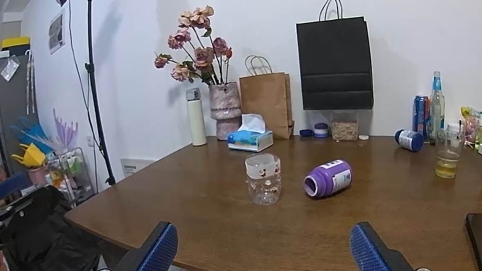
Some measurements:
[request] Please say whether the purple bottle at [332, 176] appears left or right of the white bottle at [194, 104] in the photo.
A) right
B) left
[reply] A
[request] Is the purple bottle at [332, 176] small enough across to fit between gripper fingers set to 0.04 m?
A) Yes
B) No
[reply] B
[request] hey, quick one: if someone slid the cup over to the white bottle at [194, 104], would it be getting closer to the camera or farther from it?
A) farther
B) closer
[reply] A
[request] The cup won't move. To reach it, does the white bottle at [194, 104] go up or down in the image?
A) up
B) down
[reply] B
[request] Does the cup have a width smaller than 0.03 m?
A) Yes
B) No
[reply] B
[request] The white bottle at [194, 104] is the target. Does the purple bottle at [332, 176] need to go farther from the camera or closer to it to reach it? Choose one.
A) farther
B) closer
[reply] A
